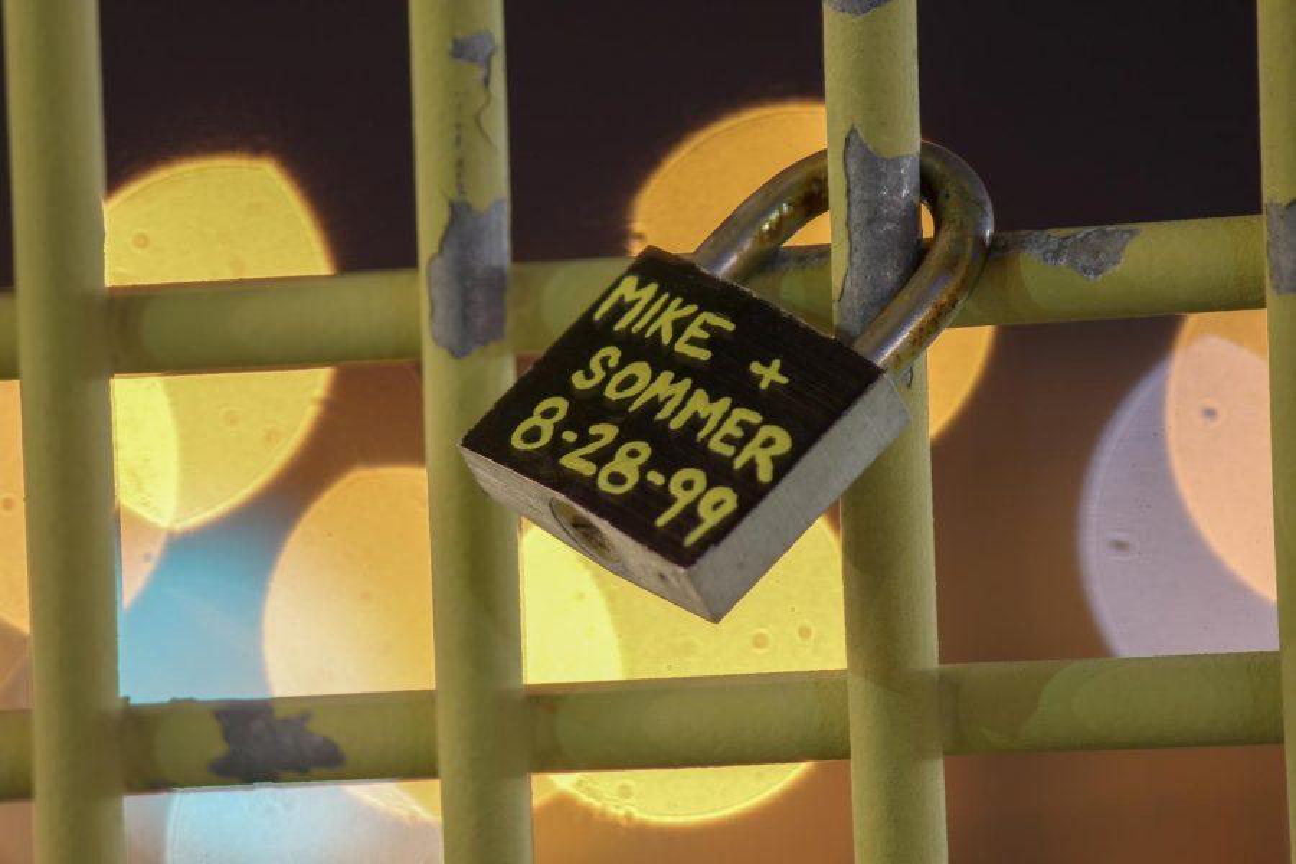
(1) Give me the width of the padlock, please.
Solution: 3.5 centimetres
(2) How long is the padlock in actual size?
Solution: 6.2 centimetres
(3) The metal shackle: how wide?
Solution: 2.6 centimetres
